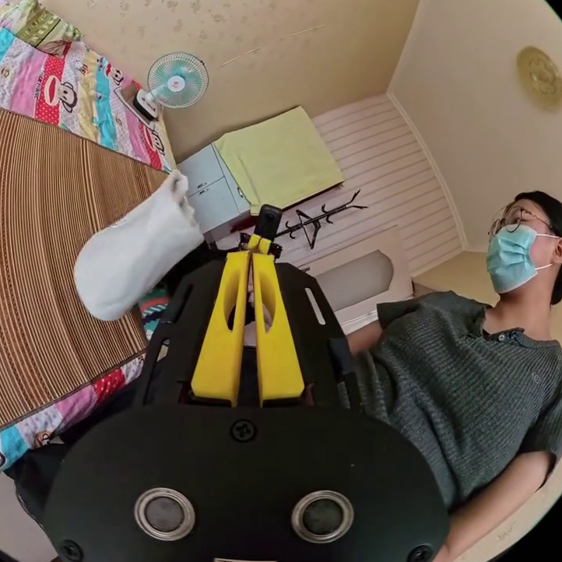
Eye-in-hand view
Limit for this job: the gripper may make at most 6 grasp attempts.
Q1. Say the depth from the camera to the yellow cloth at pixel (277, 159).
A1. 6.4 ft

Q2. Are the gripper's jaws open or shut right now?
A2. The gripper looks closed, with its two fingers together at the tips.

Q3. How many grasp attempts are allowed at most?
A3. 6 attempts

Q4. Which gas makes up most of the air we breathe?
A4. Nitrogen

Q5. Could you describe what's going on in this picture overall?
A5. A black gripper with yellow fingers is in the foreground of a tilted view of a bedroom. A person wearing glasses, a face mask and a dark grey top is on the right, and a bed with a striped brown mat and colourful edging is on the left. A fan, a cabinet with a yellow cover and a dark rack with hooks can be seen further back.

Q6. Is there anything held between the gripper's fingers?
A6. No, the gripper doesn't appear to be holding anything.

